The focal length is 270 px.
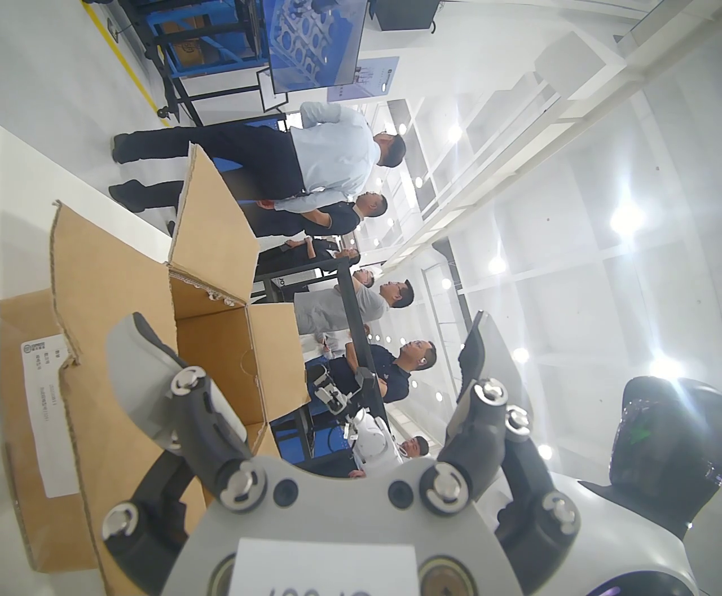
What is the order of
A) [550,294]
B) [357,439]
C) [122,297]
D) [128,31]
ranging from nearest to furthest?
1. [122,297]
2. [357,439]
3. [128,31]
4. [550,294]

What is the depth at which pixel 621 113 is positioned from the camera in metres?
3.223

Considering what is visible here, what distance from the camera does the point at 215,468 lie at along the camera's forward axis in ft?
0.213

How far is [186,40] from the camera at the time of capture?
195.7 centimetres

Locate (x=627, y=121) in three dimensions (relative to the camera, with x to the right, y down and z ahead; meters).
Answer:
(3.732, -2.394, 3.187)

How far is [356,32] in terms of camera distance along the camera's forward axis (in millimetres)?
2170

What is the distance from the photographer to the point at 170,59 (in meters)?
2.210

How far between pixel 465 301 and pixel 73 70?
20.185ft

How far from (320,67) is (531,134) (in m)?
3.202

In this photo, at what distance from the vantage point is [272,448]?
45.2 centimetres

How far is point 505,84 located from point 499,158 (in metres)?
1.017

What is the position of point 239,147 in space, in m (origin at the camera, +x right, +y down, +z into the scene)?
(-0.582, -0.850, 1.452)

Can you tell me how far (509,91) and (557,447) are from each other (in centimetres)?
565.0

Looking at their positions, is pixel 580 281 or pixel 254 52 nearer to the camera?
pixel 254 52

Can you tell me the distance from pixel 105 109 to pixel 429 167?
5.160 meters

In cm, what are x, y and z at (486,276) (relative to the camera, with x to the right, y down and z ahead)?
(275.3, -50.4, 522.4)

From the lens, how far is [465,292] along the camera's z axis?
18.614 ft

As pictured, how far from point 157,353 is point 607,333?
5331 mm

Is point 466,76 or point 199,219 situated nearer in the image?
point 199,219

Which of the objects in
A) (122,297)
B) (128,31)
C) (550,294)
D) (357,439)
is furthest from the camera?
(550,294)

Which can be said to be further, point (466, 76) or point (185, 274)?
point (466, 76)

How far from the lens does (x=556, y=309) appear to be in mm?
4196

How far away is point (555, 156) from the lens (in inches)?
157.57
